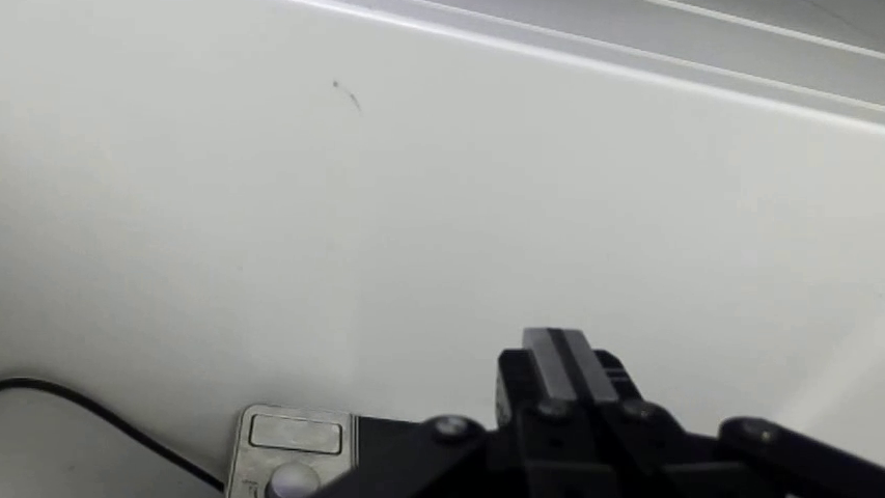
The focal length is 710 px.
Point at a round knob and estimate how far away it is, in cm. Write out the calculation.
Location: (294, 481)
Opposite edges: (264, 496), (314, 471)
Span in pixels = sqrt((314 - 264)**2 + (496 - 471)**2) = 56 px
True span ~ 3.2 cm
Distance = focal length * true span / span in pixels = 710 * 3.2 / 56 = 40.6 cm
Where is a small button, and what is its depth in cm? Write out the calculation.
Location: (280, 433)
Opposite edges: (250, 429), (340, 439)
Span in pixels = sqrt((340 - 250)**2 + (439 - 429)**2) = 91 px
True span ~ 6.0 cm
Distance = focal length * true span / span in pixels = 710 * 6.0 / 91 = 46.8 cm
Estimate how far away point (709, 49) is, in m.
0.47
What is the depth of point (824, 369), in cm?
52.9
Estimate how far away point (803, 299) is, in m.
0.48
